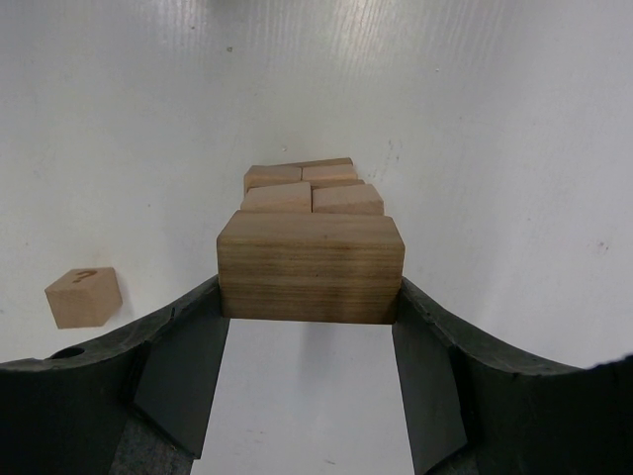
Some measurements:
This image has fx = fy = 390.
Should I advise someone starting from the block at pixel (84, 297) to search to the left in the image for the small cube at pixel (280, 198)?
A) yes
B) no
=> B
Nudge the block at pixel (84, 297) a little leftward in the picture: are the small cube at pixel (280, 198) and the block at pixel (84, 297) then closer together or further apart?
A) further apart
B) closer together
=> A
